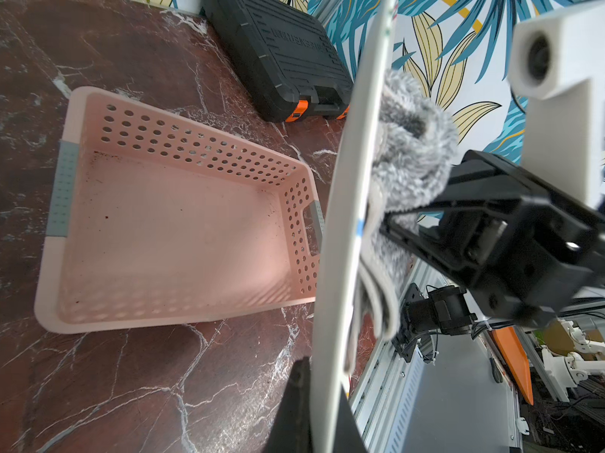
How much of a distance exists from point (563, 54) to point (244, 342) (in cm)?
36.4

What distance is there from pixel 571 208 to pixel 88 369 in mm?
372

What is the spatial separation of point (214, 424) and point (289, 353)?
121mm

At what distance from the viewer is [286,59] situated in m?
0.524

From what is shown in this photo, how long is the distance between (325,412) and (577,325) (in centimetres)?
152.0

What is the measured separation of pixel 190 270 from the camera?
0.324 meters

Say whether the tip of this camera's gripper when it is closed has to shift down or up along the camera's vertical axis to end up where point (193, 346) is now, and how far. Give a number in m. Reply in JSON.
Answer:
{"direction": "down", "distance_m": 0.078}

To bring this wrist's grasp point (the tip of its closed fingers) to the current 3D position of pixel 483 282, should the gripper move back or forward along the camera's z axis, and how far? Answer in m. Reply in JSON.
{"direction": "forward", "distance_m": 0.052}

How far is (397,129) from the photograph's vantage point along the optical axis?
12.2 cm

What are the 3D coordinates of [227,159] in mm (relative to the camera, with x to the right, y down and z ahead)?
(-107, -90, 370)

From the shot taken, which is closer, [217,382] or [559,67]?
[559,67]

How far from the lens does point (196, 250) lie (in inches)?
13.27

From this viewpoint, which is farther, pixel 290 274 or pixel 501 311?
pixel 290 274

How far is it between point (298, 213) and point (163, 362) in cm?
25.9

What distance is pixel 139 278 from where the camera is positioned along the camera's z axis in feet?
0.939

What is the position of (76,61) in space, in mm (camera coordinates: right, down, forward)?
(-286, -197, 334)

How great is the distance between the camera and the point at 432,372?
57.4cm

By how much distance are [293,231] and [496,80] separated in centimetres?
60.4

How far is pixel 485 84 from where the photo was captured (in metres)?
0.600

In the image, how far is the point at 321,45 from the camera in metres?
0.679

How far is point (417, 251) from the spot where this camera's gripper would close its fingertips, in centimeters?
10.0

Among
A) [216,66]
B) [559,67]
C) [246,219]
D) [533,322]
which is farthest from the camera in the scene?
[216,66]

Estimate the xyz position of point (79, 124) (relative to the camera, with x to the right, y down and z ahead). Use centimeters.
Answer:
(-19.4, -8.3, 23.0)

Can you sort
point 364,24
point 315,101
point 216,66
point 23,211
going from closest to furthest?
point 23,211 < point 216,66 < point 315,101 < point 364,24

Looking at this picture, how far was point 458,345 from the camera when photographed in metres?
0.704

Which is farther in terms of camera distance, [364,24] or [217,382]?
[364,24]

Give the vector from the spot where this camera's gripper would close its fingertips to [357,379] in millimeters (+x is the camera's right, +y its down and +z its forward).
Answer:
(92, 196, 336)
